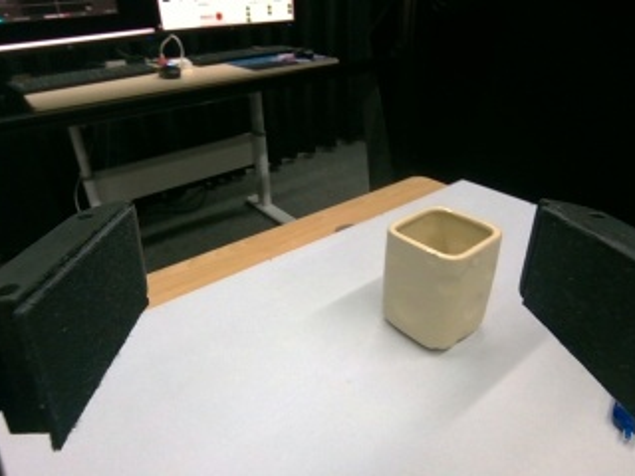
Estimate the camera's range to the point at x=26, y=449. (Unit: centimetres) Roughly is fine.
Estimated at 33 centimetres.
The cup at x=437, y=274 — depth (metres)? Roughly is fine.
0.36 metres.
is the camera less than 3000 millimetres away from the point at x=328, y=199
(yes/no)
yes
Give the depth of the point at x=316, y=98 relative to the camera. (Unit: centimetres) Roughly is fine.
257 centimetres from the camera.
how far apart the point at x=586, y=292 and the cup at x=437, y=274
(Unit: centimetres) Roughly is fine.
~28 centimetres
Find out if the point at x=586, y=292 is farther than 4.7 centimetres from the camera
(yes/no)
yes
